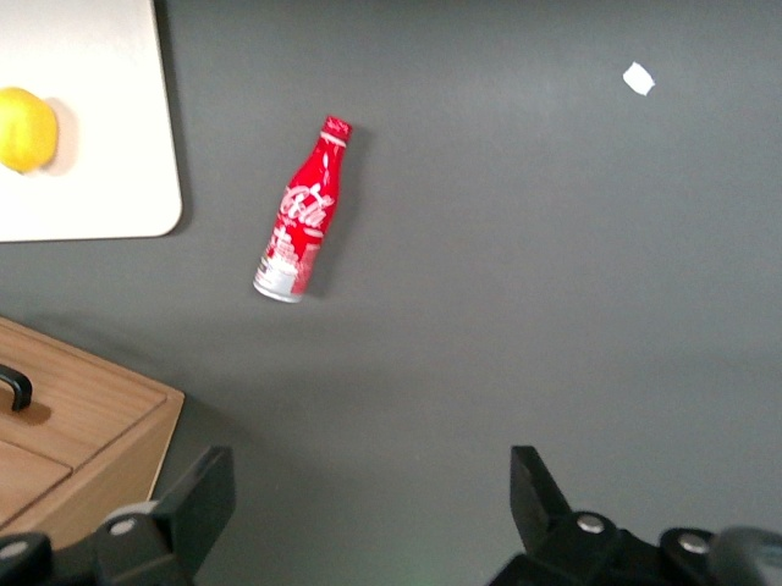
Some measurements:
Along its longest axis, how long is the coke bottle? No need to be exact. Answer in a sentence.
End to end, the coke bottle spans about 187 millimeters.
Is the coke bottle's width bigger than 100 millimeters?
No
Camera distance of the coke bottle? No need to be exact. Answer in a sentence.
Along the camera's viewing axis, the coke bottle is 454 millimeters out.
